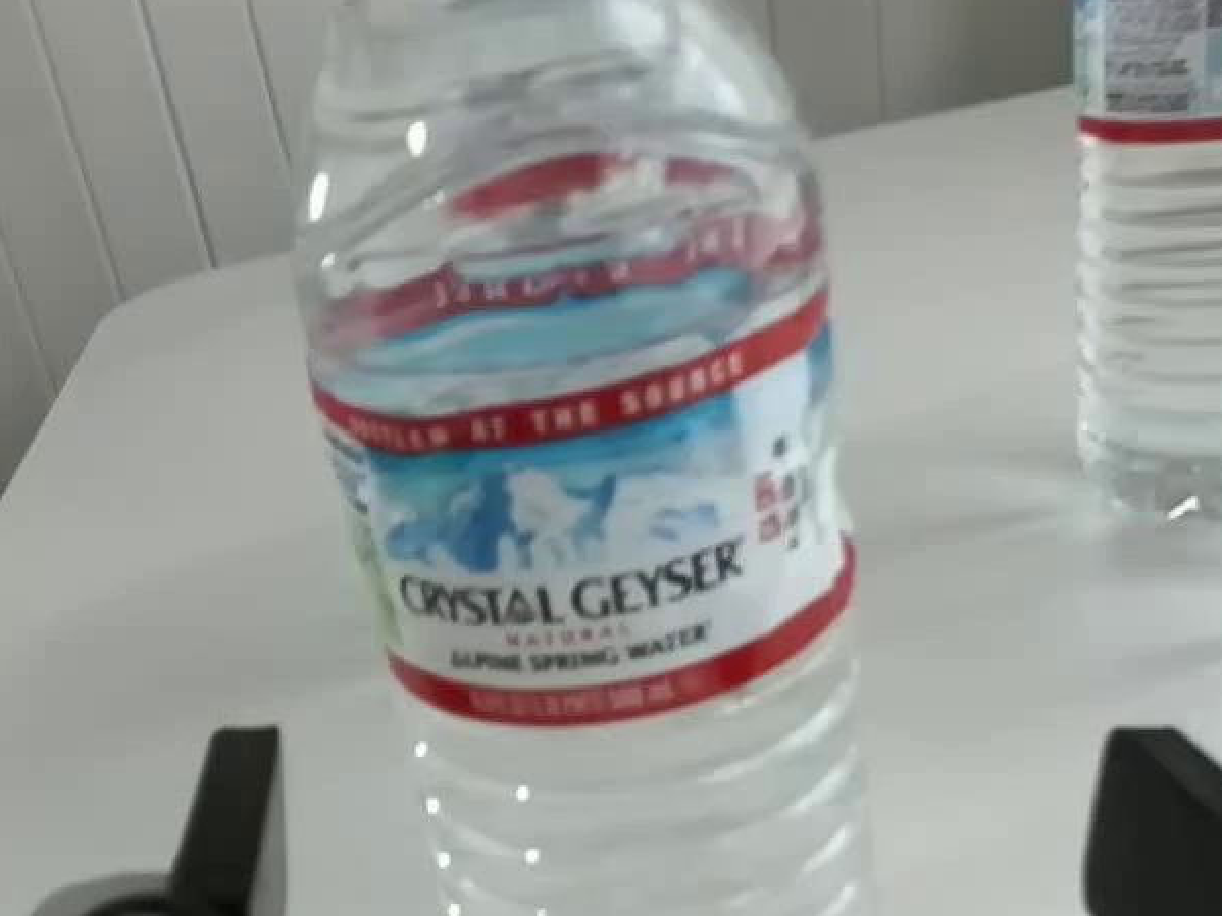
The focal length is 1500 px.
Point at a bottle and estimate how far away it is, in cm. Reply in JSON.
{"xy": [562, 274], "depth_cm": 15.2}
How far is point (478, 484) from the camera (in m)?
0.162
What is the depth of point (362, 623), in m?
0.434
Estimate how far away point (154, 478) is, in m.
0.578
